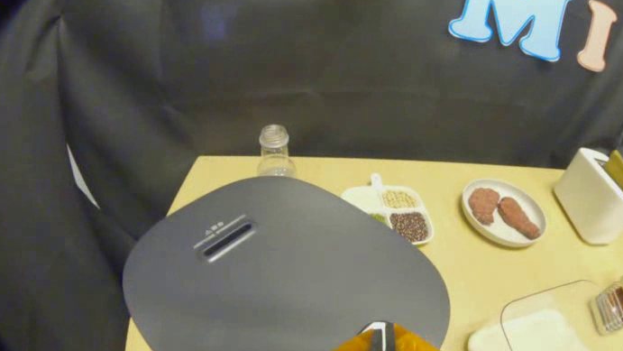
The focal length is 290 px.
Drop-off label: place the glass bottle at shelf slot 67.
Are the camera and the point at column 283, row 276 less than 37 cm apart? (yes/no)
yes
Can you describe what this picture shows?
A light wooden-looking table in front of a dark backdrop holds a clear glass bottle, a divided white dish of grains, a white plate with two brown pieces of food and some white containers, with a large dark grey rounded object in the foreground.
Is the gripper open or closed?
It's not possible to tell, because too little of the gripper is in view at the bottom edge.
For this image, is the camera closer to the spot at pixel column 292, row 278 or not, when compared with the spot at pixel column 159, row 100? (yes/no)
yes
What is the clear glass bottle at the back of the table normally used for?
It is normally used for holding liquids or other small contents.
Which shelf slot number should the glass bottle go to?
The glass bottle should go to shelf slot 67.
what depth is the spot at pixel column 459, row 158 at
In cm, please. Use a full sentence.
Looking through the camera, the spot at pixel column 459, row 158 is about 82.2 cm away.
